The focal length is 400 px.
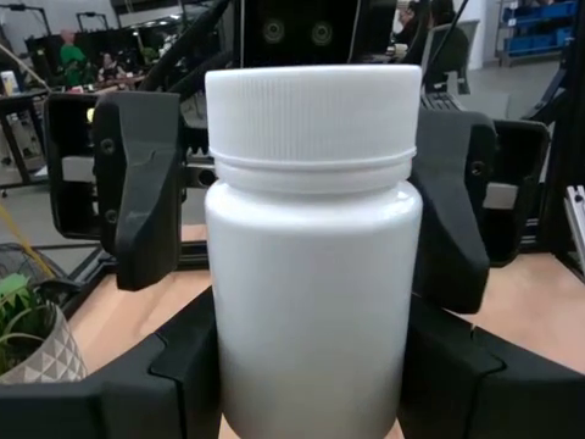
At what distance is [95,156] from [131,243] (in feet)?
0.23

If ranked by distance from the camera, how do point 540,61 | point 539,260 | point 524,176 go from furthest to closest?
point 540,61 > point 539,260 > point 524,176

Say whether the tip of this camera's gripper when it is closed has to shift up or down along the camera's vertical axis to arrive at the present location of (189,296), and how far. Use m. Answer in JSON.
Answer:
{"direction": "down", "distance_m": 0.100}

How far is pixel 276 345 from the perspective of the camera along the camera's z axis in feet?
0.22

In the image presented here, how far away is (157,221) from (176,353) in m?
0.04

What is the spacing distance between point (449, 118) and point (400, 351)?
0.09 metres

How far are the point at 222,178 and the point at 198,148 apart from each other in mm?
91

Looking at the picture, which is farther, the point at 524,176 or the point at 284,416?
the point at 524,176

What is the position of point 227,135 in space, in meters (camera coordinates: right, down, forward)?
(-0.010, -0.013, 0.061)

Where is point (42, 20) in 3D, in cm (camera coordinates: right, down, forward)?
(-298.9, -238.3, 445.3)

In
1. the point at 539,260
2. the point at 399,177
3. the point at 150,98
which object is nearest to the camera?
the point at 399,177

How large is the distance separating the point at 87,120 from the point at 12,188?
4975 mm

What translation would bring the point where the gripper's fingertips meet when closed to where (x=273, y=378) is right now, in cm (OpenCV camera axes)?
(-0.4, 0.8, -4.1)

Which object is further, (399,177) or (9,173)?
(9,173)

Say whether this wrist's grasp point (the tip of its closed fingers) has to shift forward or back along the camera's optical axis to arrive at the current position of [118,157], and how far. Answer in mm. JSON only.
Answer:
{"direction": "forward", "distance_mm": 22}

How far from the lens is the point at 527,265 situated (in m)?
0.60

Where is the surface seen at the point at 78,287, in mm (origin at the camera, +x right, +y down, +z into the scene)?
(-342, 108, 601)

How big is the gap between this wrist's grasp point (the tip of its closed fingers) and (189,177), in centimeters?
6.5

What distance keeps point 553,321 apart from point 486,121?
1.508ft

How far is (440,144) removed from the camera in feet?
0.41

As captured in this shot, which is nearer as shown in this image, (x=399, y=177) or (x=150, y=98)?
(x=399, y=177)

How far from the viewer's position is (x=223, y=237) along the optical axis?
6.6cm

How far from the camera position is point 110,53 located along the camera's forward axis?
4666 millimetres

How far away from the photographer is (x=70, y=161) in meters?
0.14

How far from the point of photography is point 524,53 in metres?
5.44

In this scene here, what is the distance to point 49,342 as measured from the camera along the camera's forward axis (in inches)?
13.12

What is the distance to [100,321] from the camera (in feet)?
1.82
